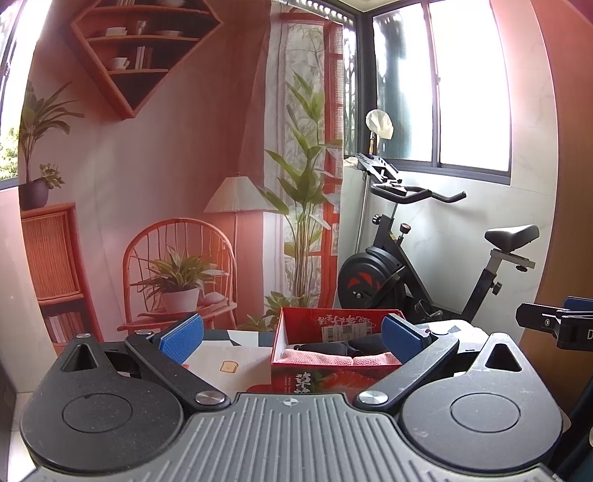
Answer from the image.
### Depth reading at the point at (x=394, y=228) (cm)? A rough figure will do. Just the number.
137

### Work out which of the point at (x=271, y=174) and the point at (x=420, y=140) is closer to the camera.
point at (x=271, y=174)

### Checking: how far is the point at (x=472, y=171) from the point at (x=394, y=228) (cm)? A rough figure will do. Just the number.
57

